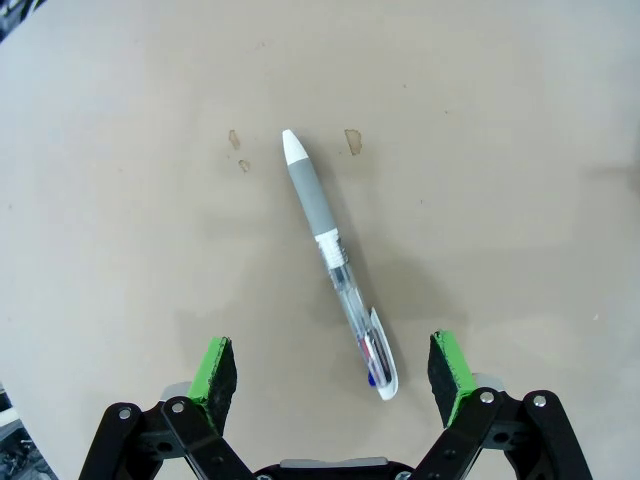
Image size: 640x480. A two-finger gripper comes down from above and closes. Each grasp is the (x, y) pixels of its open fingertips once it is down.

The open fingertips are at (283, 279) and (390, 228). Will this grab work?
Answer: Yes

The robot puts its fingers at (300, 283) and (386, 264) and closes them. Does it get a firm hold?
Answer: Yes

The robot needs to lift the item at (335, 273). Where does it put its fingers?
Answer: [[310, 283], [374, 260]]

